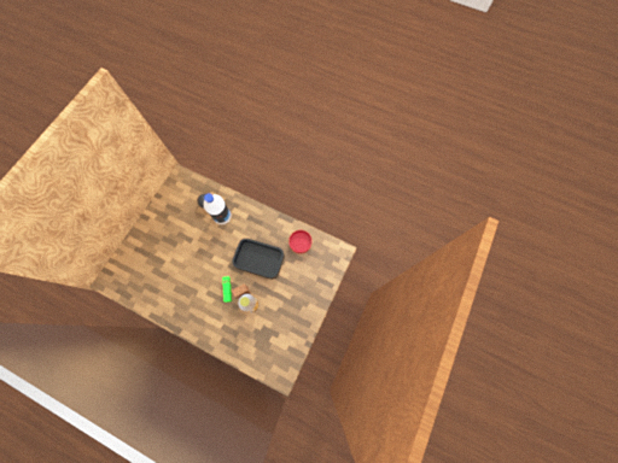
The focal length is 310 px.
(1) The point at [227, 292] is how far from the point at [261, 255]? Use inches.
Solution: 7.0
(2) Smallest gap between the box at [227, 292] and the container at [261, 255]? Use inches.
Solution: 1.5
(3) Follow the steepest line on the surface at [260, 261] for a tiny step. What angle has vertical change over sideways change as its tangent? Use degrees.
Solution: 0
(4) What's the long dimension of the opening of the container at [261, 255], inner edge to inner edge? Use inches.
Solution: 6.2
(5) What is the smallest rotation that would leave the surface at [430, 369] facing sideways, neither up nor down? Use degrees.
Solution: 0
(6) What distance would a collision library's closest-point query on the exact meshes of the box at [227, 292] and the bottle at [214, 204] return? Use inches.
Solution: 8.3
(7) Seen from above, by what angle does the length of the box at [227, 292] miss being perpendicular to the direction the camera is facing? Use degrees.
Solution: 81
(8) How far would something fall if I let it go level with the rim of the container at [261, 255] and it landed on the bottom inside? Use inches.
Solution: 1.2
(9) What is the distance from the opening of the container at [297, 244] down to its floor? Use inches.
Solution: 1.0
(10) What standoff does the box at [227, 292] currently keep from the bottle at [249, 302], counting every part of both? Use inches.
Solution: 1.7
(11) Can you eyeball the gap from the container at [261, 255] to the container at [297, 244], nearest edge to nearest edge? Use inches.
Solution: 1.2
